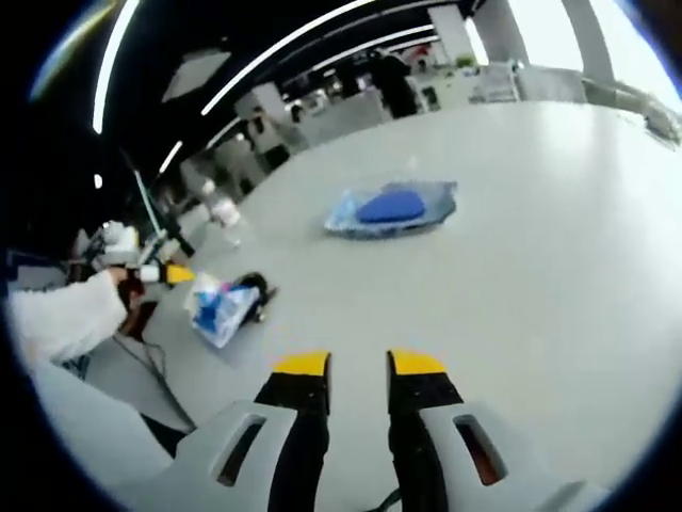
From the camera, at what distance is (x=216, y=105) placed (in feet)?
10.73

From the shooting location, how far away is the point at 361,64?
2.42 meters

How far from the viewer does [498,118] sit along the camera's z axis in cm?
51.6

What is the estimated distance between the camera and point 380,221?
33.4 centimetres

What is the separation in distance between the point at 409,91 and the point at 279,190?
2.42m

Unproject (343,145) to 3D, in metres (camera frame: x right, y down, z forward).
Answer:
(-0.039, -0.431, 0.865)

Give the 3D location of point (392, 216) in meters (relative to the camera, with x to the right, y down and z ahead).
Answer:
(0.058, -0.049, 0.324)

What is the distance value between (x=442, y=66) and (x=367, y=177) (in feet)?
16.17

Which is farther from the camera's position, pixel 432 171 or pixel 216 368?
pixel 432 171

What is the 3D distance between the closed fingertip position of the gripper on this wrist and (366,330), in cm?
9.3

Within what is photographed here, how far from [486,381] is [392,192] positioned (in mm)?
316

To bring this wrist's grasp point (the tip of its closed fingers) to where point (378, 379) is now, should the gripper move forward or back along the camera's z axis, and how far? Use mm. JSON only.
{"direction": "forward", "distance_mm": 45}

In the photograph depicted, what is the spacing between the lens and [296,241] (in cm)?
40.8

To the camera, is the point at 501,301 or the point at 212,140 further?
the point at 212,140

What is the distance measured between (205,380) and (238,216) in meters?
0.37

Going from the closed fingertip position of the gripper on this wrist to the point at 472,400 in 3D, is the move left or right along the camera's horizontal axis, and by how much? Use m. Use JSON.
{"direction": "right", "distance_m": 0.080}

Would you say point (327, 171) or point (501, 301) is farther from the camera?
point (327, 171)

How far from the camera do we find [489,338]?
0.16 metres

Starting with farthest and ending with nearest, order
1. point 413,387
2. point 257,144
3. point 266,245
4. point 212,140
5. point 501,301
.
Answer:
point 212,140 > point 257,144 > point 266,245 > point 501,301 > point 413,387

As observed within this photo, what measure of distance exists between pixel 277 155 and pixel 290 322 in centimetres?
347.5

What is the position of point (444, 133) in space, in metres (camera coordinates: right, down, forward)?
(0.263, -0.332, 0.548)

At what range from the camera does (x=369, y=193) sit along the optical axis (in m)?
0.41

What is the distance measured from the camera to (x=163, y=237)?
58.4 cm

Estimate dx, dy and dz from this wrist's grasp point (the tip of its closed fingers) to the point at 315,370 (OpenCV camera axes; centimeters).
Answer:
(-2.7, -0.3, -4.1)

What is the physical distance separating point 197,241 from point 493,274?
2116 millimetres

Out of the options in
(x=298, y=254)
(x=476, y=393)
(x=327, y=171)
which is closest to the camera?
(x=476, y=393)

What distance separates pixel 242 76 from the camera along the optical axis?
9.955ft
